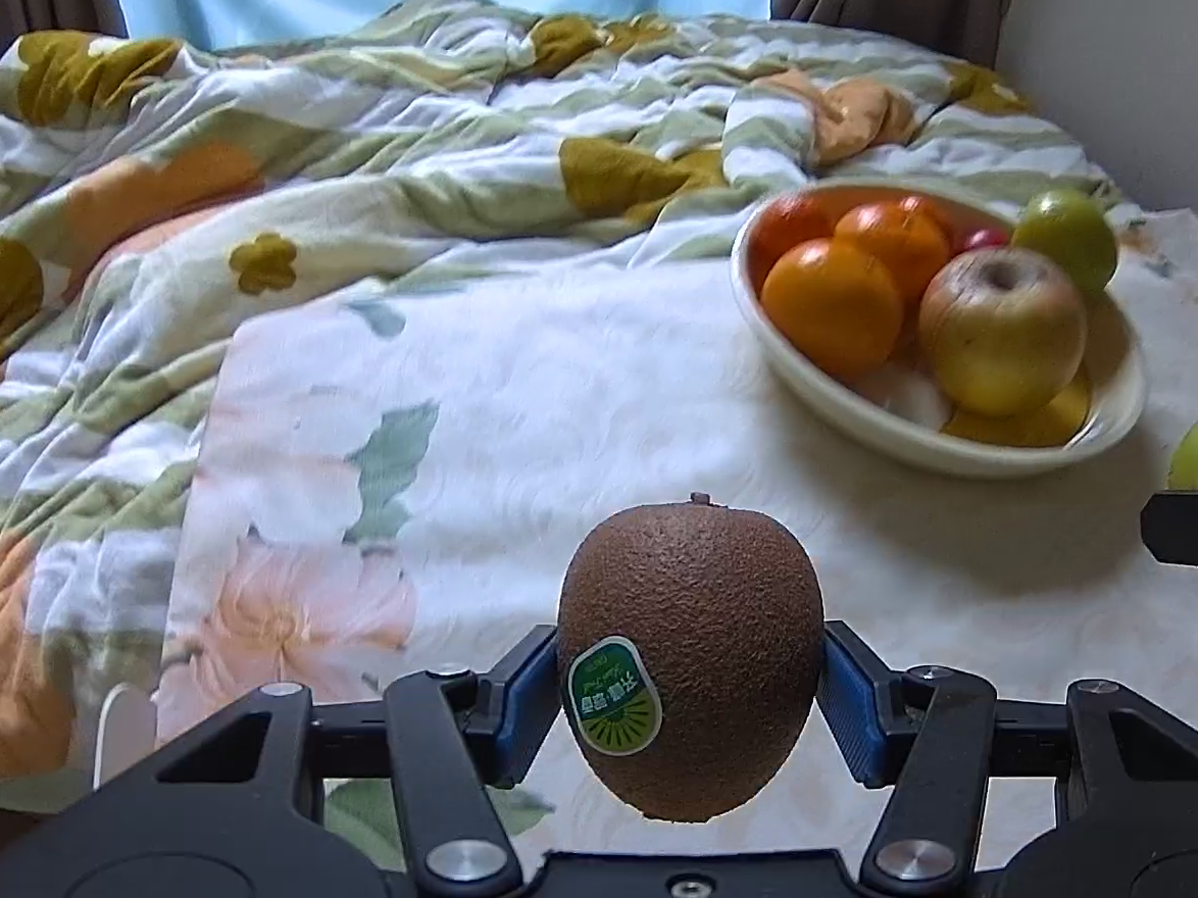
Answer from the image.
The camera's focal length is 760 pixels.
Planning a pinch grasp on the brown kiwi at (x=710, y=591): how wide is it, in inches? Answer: Just about 1.8 in.
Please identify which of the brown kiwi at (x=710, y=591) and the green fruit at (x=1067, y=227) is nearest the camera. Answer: Closer: the brown kiwi
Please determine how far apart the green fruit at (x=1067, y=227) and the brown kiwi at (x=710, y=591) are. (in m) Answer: Just about 0.283 m.
